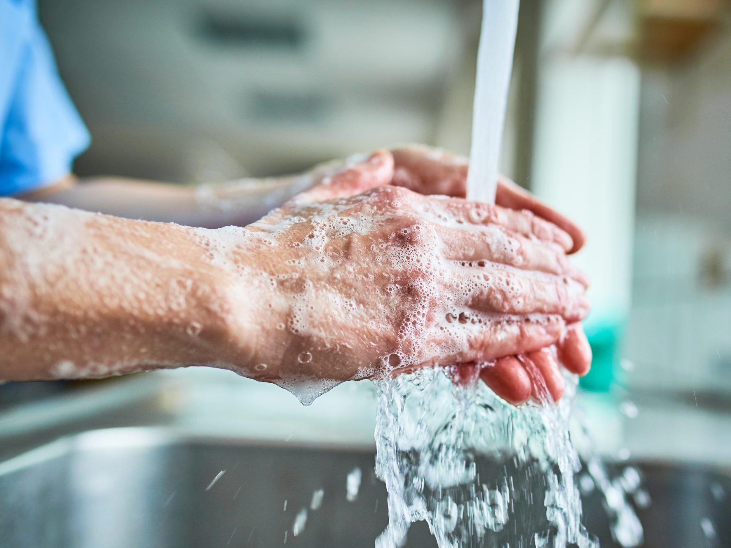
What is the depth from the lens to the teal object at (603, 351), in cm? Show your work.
Edges: (604, 319), (596, 392)
Actual span across the line of sight ≈ 16.1 cm
Span in pixels = √((604 − 596)² + (392 − 319)²) = 73 px
Focal length ≈ 610 px
Depth = focal length × actual span ÷ span in pixels = 610 × 16.1 ÷ 73 = 134.5 cm
